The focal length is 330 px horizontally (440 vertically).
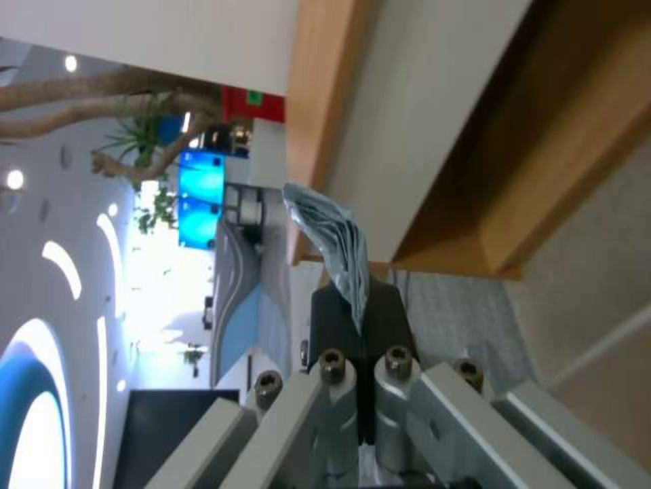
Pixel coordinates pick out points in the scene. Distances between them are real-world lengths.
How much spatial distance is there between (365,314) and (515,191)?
54.9 centimetres

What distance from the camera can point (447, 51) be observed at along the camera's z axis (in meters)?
0.324

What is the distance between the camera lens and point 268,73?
696 millimetres

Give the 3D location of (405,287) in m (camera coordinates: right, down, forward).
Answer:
(0.245, 0.095, 1.029)

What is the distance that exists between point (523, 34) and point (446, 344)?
0.524 metres

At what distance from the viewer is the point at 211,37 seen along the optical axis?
0.641 metres

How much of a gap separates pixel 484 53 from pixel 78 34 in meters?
0.697

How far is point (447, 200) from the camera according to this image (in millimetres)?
653

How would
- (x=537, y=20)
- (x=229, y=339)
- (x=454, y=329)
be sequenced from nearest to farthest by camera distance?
(x=537, y=20) < (x=454, y=329) < (x=229, y=339)

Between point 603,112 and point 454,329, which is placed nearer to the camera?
point 603,112

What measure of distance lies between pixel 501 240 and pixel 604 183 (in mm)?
155

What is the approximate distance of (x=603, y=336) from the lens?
475 millimetres

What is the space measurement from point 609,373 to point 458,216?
0.948 feet

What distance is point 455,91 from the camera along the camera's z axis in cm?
35.5

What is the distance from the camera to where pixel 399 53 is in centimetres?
31.9

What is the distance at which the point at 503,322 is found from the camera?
655mm

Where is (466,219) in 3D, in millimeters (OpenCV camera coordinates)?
(271, -40, 641)

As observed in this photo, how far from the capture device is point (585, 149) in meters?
0.454

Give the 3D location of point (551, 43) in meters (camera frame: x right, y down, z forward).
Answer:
(0.351, -0.236, 0.511)

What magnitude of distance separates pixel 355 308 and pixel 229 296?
5.926 meters

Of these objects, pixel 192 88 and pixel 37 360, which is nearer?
pixel 192 88

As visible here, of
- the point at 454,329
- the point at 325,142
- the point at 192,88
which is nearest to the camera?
the point at 325,142

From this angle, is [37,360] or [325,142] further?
[37,360]
